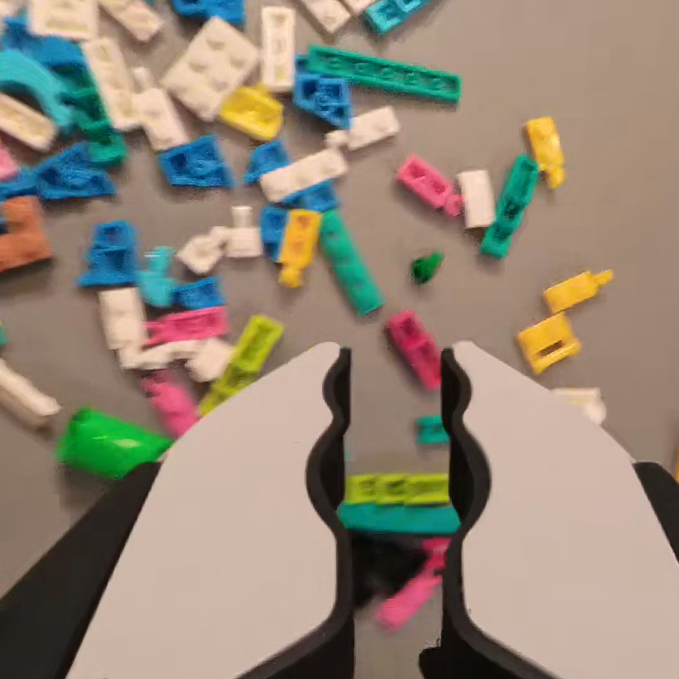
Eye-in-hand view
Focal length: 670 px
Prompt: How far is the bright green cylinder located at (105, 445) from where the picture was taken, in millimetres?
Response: Approximately 176 millimetres.

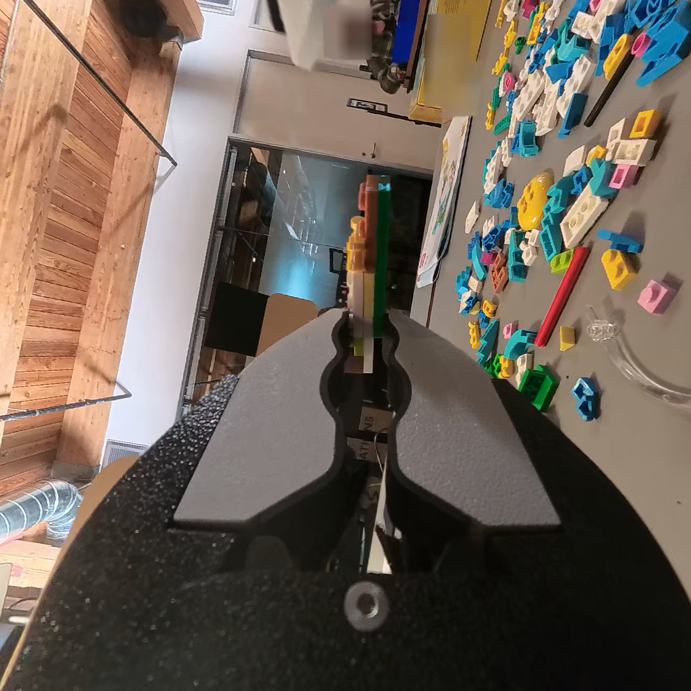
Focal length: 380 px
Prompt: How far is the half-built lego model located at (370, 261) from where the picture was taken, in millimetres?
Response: Approximately 111 millimetres.

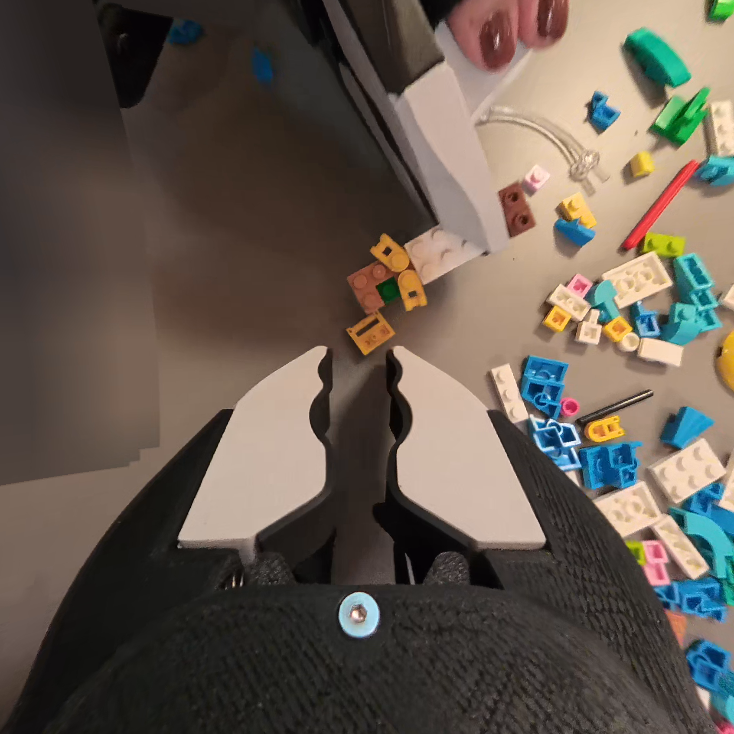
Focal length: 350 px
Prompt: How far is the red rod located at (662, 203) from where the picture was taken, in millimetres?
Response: Approximately 151 millimetres.

